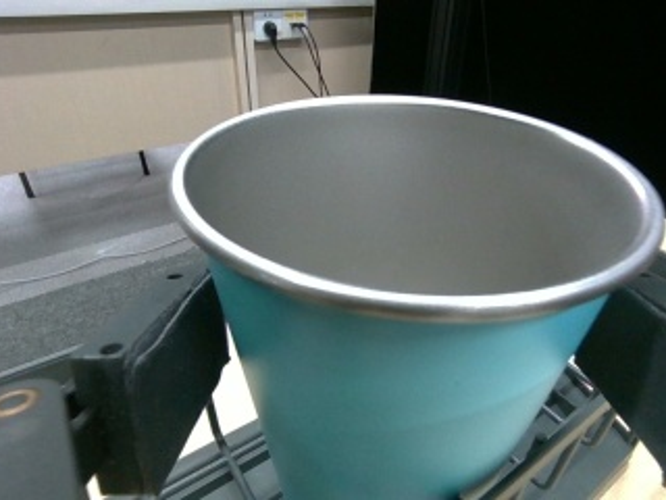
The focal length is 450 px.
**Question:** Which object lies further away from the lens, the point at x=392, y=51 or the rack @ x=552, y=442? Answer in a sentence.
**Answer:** In this photo, of the point at x=392, y=51 and the rack @ x=552, y=442, the more distant one is the point at x=392, y=51.

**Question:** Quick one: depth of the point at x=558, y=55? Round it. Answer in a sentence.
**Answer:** In camera coordinates, the point at x=558, y=55 has a depth of 90 cm.

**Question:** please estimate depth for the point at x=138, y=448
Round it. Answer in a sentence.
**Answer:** Measured from the camera, the point at x=138, y=448 is 7 cm away.

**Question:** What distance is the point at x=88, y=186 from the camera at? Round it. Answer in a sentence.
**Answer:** The estimated depth of the point at x=88, y=186 from the camera is 188 cm.

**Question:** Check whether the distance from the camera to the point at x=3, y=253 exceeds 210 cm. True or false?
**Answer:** False

